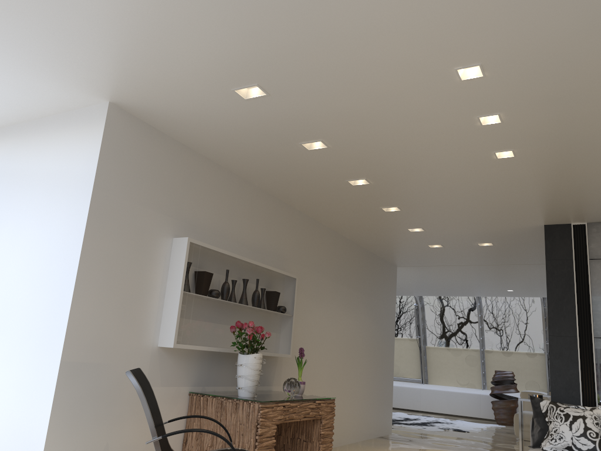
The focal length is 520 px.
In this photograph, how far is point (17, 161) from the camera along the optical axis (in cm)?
441

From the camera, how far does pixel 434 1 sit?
2627 millimetres

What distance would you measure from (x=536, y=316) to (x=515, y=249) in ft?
20.8

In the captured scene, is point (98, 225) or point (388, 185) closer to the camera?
point (98, 225)

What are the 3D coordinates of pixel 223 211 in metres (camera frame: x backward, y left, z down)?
(-5.16, 0.77, -0.14)

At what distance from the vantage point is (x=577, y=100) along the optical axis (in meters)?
3.44

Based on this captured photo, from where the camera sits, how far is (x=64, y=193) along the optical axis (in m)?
3.97

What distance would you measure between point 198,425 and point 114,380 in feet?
3.05

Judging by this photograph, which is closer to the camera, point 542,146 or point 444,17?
point 444,17

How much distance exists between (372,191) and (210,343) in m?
2.32

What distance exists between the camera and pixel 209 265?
15.3ft

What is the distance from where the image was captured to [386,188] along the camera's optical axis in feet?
17.8

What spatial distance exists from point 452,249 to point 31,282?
593 cm

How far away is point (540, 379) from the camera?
1292 cm

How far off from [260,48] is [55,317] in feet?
7.63

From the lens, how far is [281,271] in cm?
574

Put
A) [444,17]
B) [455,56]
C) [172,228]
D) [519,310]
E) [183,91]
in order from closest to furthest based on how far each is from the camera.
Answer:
1. [444,17]
2. [455,56]
3. [183,91]
4. [172,228]
5. [519,310]

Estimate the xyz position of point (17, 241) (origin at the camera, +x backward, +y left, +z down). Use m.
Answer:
(-4.11, 2.23, 0.13)

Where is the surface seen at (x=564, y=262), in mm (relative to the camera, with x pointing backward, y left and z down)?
(-6061, -3072, 427)

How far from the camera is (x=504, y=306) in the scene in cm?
1331

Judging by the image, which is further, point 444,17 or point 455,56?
point 455,56

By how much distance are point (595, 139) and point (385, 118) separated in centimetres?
162

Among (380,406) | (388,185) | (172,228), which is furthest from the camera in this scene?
(380,406)
